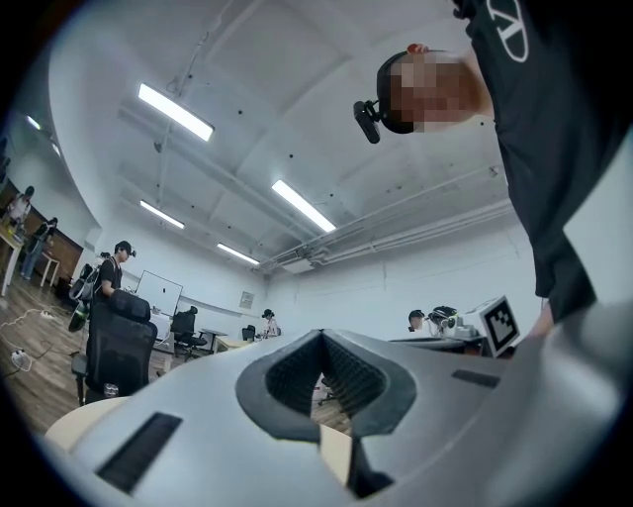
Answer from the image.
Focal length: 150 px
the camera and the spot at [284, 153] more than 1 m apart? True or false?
true
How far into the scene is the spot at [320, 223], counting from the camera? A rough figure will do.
about 2.5 m
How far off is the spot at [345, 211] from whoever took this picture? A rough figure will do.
about 3.3 m
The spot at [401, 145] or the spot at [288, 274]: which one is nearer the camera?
the spot at [401, 145]
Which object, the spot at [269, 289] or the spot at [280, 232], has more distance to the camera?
the spot at [269, 289]
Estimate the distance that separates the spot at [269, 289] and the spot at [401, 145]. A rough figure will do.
about 5.6 m
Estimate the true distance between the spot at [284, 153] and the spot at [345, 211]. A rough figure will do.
about 1.8 m
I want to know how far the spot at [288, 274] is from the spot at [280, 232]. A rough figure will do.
about 1.7 m
